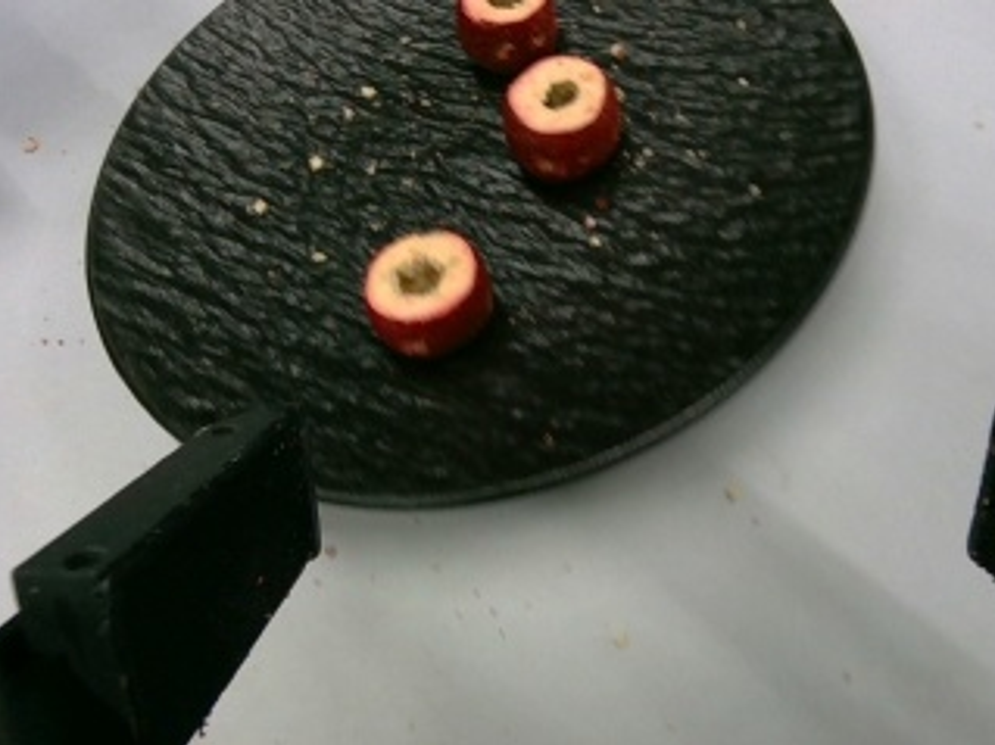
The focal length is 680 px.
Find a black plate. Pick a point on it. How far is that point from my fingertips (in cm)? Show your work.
Where the fingertips would meet: at (632, 412), depth ~ 11.2 cm
Black plate: at (650, 303), depth ~ 15.8 cm
Ahead = object depth - fingertip depth = 15.8 - 11.2 = 4.6 cm
Right of the fingertips ~ 0.8 cm
Down from the fingertips ~ -2.3 cm
Total distance = sqrt(ahead**2 + right**2 + down**2) = sqrt(4.6**2 + 0.8**2 + (-2.3)**2) = 5.2 cm
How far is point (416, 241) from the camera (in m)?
0.159
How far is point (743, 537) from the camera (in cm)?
14.6
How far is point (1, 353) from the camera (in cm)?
19.6
